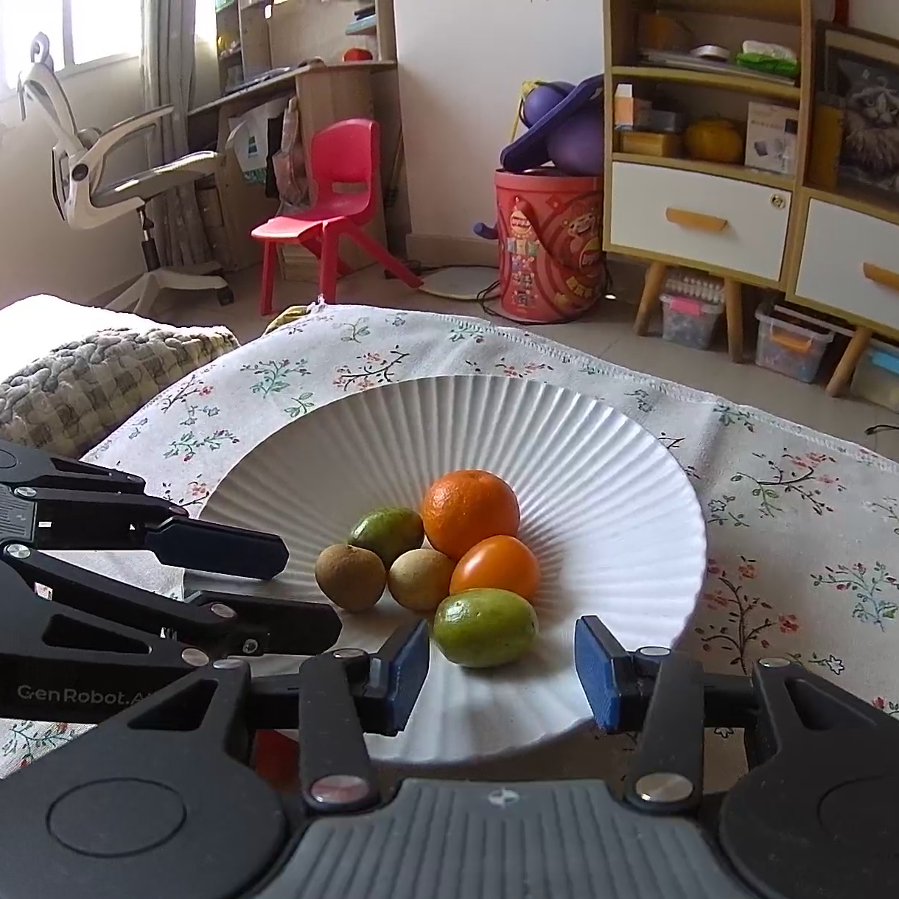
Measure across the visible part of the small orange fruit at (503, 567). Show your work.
Real size ~ 3.1 cm
Endpoints: (457, 562), (540, 571)
Apparent size = sqrt((540 - 457)**2 + (571 - 562)**2) = 83 px
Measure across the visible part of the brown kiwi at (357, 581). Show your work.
Real size ~ 2.8 cm
Endpoints: (315, 568), (385, 590)
Apparent size = sqrt((385 - 315)**2 + (590 - 568)**2) = 73 px
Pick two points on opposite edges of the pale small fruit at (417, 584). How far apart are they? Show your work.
Real size ~ 2.5 cm
Endpoints: (405, 608), (434, 551)
Apparent size = sqrt((434 - 405)**2 + (608 - 551)**2) = 64 px
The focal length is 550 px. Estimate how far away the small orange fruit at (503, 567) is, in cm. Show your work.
Depth = focal length * real size / apparent size = 550 * 3.1 / 83 = 20.5 cm
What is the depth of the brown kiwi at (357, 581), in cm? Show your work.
Depth = focal length * real size / apparent size = 550 * 2.8 / 73 = 21.1 cm
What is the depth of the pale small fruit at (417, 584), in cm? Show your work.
Depth = focal length * real size / apparent size = 550 * 2.5 / 64 = 21.5 cm
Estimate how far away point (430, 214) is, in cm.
152.1
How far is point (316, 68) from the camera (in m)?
1.10
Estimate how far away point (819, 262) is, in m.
0.81
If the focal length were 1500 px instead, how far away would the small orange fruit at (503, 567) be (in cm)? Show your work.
Depth = focal length * real size / apparent size = 1500 * 3.1 / 83 = 56.0 cm
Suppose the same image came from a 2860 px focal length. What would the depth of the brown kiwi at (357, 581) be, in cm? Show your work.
Depth = focal length * real size / apparent size = 2860 * 2.8 / 73 = 109.7 cm
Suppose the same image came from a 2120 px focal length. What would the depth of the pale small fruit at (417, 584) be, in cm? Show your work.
Depth = focal length * real size / apparent size = 2120 * 2.5 / 64 = 82.8 cm
